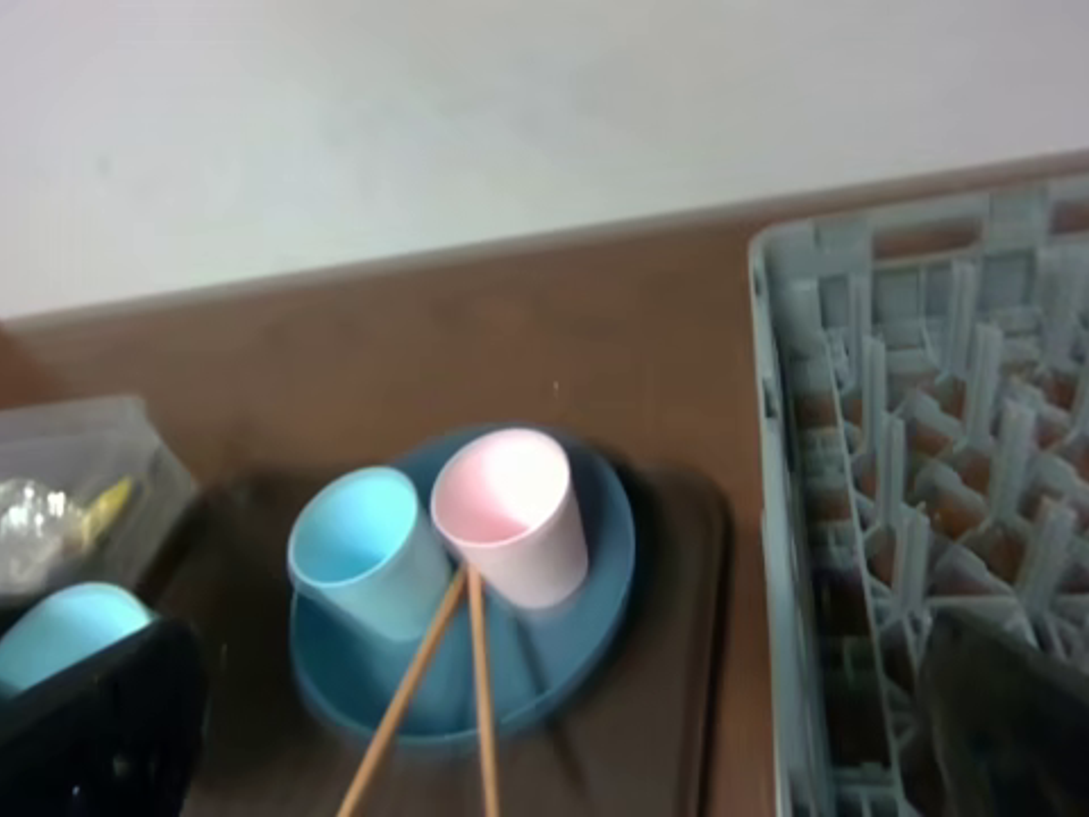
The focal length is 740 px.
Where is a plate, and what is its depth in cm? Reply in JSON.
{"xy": [545, 643], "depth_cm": 40.6}
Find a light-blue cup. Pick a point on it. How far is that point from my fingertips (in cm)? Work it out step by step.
Where the fingertips would meet: at (545, 675), depth: about 9.5 cm
Light-blue cup: at (375, 591), depth: about 37.6 cm
Ahead = object depth - fingertip depth = 37.6 - 9.5 = 28.1 cm
Right of the fingertips: about -8.8 cm
Down from the fingertips: about 6.0 cm
Straight-line distance = sqrt(ahead^2 + right^2 + down^2) = sqrt(28.1^2 + (-8.8)^2 + 6.0^2) = 30.1 cm
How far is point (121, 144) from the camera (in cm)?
73.9
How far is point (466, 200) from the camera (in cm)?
70.5
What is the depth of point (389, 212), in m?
0.73
